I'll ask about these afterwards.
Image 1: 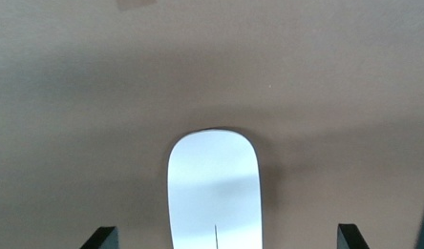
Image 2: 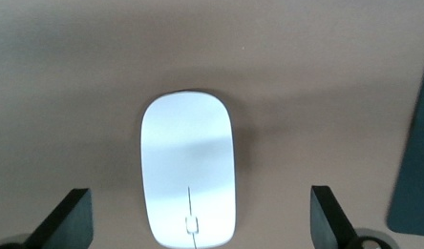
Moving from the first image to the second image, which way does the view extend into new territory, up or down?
down
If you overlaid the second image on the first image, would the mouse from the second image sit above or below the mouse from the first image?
above
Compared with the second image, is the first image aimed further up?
yes
